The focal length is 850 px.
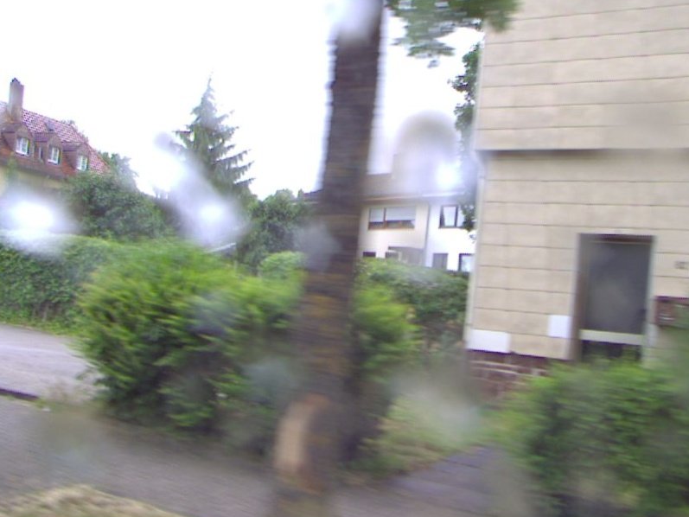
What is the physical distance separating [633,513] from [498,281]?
5858 mm

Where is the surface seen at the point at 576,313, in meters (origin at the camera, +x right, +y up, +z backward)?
(2.94, -0.67, -10.72)

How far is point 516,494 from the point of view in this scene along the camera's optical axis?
5.97m

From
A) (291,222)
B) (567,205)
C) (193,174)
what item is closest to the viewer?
(567,205)

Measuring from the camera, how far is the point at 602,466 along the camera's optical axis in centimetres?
540

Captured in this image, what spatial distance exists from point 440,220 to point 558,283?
38957mm

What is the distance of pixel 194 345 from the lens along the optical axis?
23.0 feet

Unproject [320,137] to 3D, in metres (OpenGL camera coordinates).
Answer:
(-0.08, 0.39, -2.92)

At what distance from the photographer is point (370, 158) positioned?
9.44 ft

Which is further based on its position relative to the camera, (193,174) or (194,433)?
(193,174)

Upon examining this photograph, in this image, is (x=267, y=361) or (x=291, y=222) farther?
(x=291, y=222)

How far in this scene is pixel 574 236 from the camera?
35.2 feet

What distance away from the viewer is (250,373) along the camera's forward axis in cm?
661

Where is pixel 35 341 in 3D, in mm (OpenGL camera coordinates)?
(-5920, -1555, -16465)

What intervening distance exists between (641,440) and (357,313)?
10.4 feet

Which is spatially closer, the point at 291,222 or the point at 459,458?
the point at 459,458

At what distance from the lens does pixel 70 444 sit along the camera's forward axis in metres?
6.63

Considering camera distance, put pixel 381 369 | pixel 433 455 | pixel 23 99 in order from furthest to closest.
pixel 23 99 > pixel 433 455 > pixel 381 369

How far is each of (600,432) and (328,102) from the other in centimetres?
332

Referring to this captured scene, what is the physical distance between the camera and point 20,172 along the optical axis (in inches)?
2303

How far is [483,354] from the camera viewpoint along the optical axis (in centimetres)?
1118

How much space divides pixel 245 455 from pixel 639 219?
237 inches

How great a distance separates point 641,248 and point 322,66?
8.59 meters
